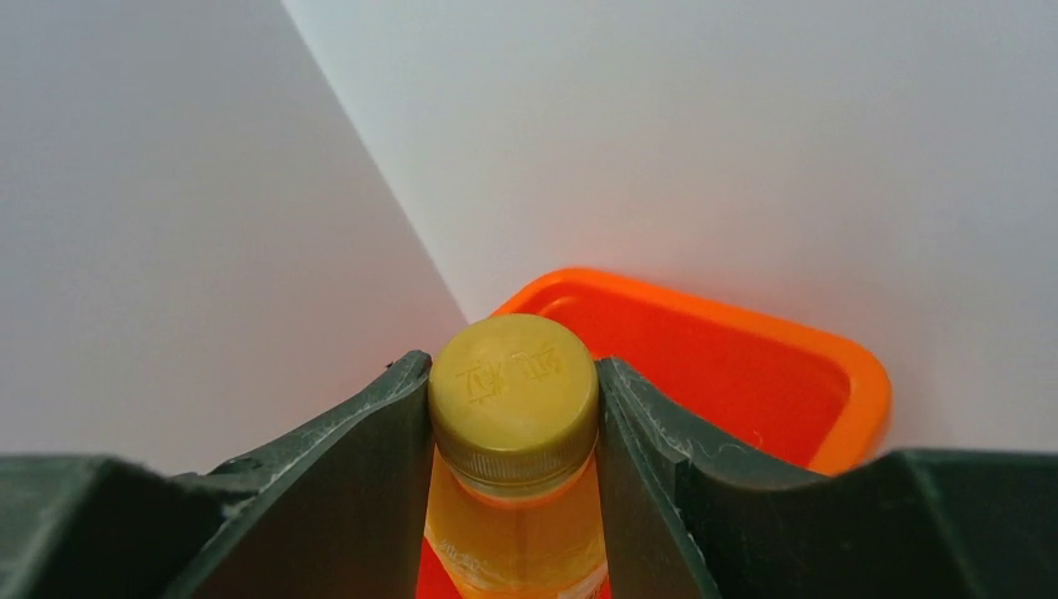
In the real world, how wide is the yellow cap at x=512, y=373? 3.7cm
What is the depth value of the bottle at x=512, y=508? 12.6cm
